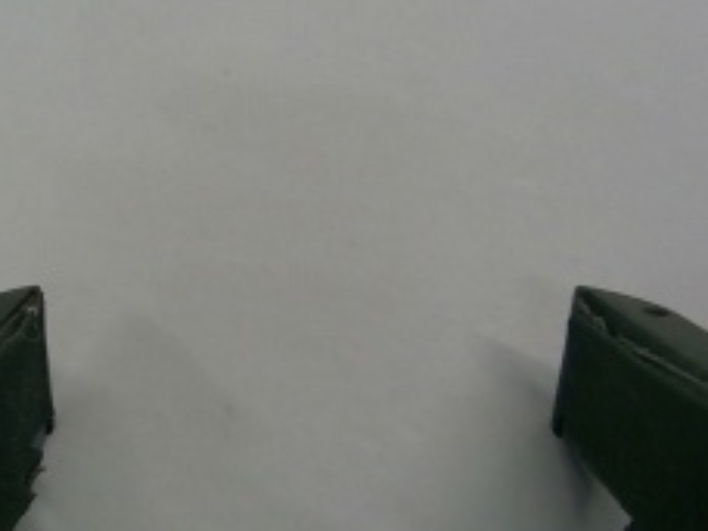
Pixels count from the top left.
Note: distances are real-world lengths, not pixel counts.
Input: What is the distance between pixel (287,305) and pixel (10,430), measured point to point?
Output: 2.1 inches or so.
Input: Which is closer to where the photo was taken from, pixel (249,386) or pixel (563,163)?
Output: Pixel (249,386) is the nearer one.
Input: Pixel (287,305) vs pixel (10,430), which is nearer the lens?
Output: The nearer one is pixel (10,430).
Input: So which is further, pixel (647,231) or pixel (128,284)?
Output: Pixel (647,231), it's more distant.
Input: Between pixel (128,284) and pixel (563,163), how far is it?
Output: It's about 3.4 inches.
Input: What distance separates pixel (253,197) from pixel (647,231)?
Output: I'd say 2.8 inches.
